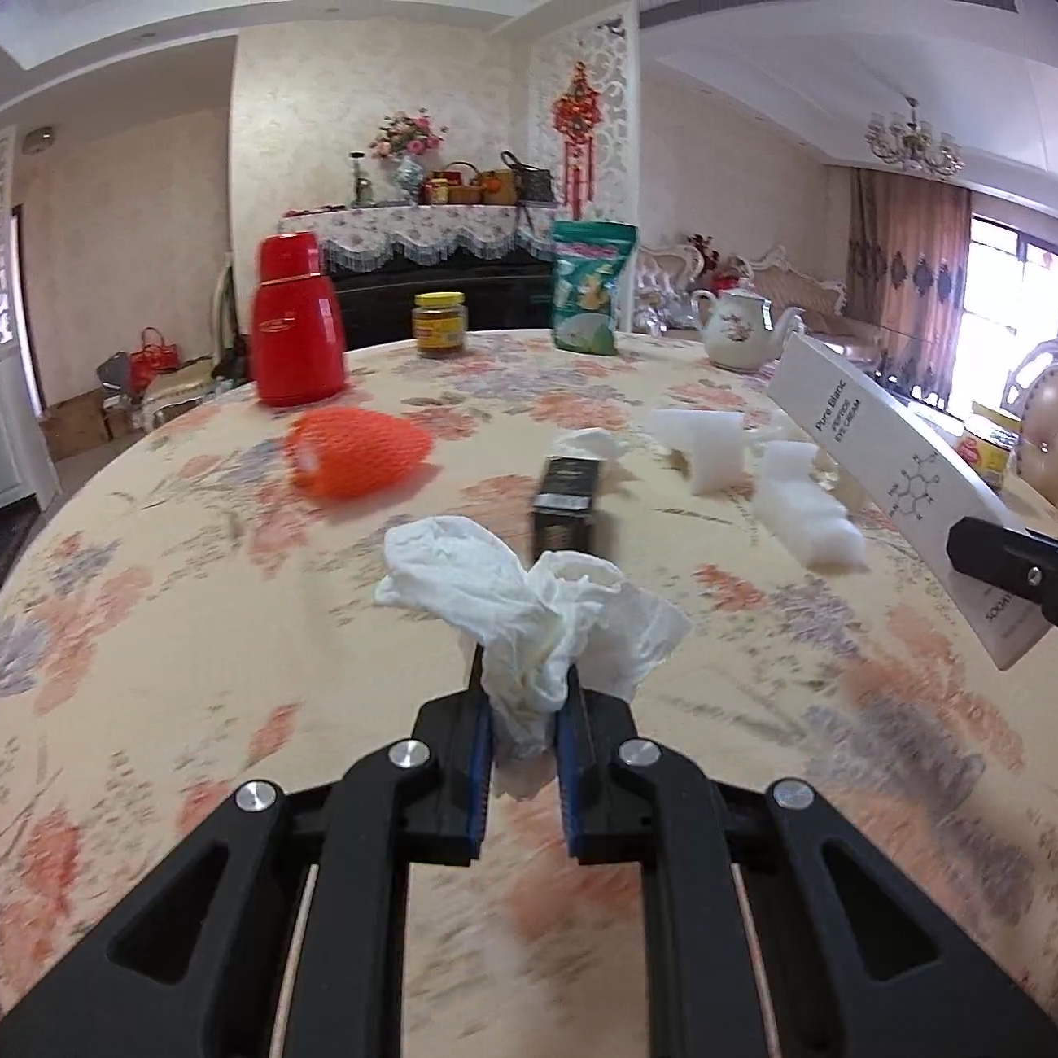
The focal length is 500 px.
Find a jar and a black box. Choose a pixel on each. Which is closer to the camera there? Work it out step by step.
Jar: pixel (439, 313), depth ≈ 78.0 cm
Black box: pixel (570, 483), depth ≈ 33.0 cm
Compare the depths: 33.0 < 78.0
Closer to the camera: black box
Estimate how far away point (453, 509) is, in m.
0.377
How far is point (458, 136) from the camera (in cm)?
224.4
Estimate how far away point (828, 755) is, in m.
0.188
